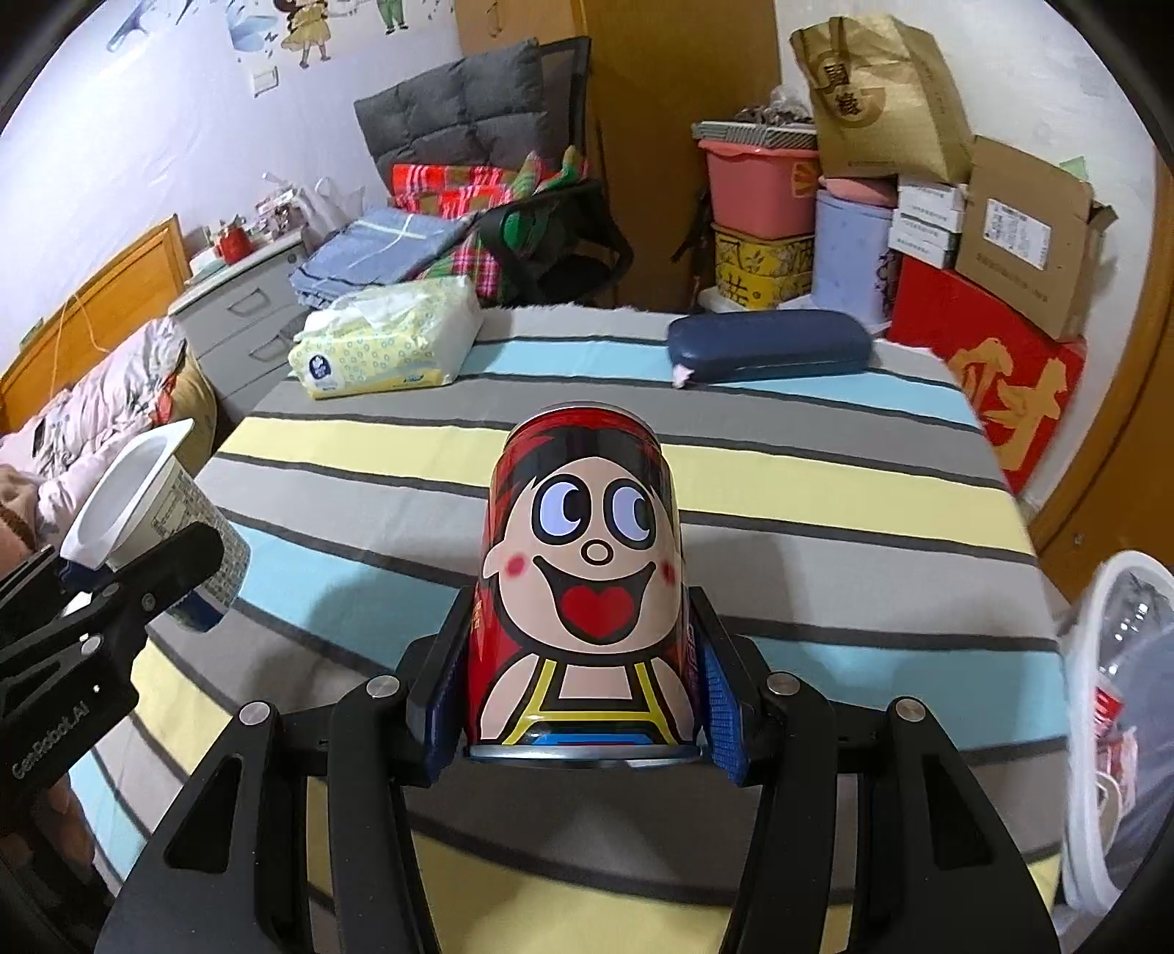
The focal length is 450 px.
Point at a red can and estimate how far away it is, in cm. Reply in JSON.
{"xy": [580, 641], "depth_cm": 7.5}
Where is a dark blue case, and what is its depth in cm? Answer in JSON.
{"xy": [735, 346], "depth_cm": 25.7}
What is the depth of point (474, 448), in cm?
25.1
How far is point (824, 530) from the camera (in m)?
0.183
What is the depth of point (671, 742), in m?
0.069
